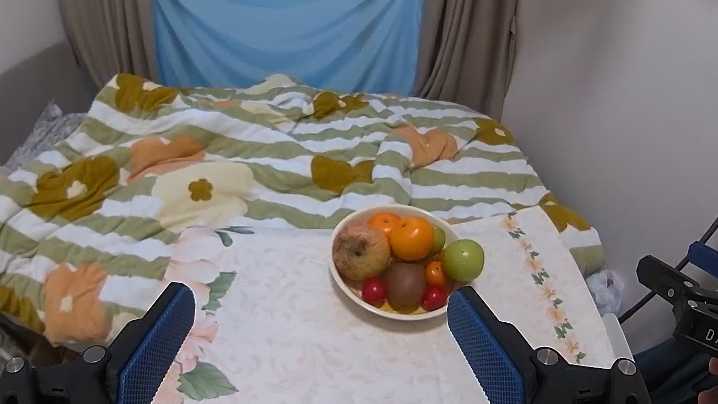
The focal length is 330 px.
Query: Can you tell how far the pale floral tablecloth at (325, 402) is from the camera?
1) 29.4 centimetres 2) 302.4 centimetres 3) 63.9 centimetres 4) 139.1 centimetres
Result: 1
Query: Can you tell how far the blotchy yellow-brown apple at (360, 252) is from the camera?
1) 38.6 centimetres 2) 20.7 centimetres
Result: 1
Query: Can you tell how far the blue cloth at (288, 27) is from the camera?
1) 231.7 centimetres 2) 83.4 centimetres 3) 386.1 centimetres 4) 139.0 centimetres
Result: 4
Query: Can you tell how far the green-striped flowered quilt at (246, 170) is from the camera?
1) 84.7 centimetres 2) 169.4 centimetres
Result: 1
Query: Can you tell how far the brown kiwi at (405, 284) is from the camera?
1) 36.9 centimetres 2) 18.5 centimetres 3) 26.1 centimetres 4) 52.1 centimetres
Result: 1
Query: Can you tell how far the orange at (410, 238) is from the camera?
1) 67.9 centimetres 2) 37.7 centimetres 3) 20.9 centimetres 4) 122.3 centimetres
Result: 2
